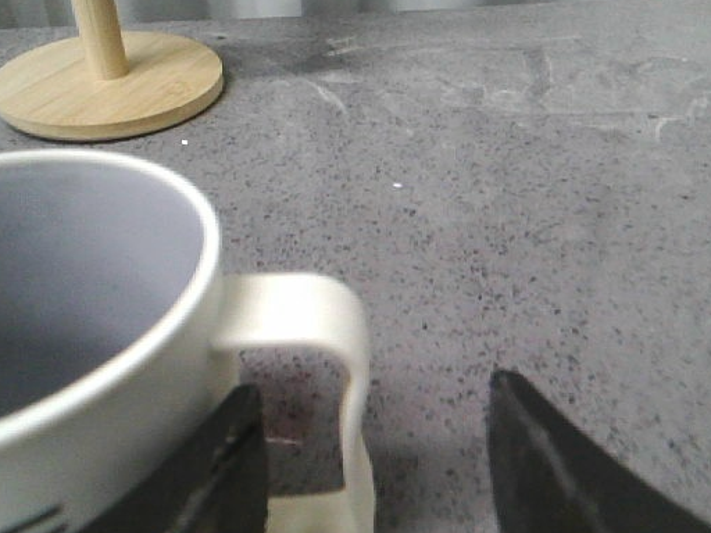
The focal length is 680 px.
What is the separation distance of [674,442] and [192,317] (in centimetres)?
15.3

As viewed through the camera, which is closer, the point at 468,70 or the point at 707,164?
the point at 707,164

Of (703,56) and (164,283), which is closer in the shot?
(164,283)

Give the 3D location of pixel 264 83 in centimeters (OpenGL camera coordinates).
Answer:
(-5.5, 11.0, -41.1)

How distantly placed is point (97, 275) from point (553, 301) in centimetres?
15.7

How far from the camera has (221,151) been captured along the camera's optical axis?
34.4cm

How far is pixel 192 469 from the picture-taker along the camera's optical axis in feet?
0.28

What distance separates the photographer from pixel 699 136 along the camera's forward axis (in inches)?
13.46

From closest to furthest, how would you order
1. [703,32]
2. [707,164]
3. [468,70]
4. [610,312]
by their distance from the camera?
[610,312], [707,164], [468,70], [703,32]

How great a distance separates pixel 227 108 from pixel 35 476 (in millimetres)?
314

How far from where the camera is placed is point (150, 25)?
50.6 centimetres

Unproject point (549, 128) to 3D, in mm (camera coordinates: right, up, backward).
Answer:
(101, 72, -354)

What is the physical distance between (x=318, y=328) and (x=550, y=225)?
190 mm

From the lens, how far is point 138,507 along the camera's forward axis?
0.08 m

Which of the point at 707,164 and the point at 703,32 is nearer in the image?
the point at 707,164

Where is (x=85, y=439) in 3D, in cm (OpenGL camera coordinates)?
(-3.7, -2.3, -9.6)

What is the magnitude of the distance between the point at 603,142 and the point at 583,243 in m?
0.09

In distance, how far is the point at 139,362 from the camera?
98mm

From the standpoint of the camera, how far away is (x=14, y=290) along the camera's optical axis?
15.9cm

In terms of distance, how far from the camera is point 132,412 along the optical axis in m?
0.10

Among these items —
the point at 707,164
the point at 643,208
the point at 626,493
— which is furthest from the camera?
the point at 707,164

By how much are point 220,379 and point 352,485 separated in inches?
1.99

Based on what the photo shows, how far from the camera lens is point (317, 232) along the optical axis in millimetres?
286
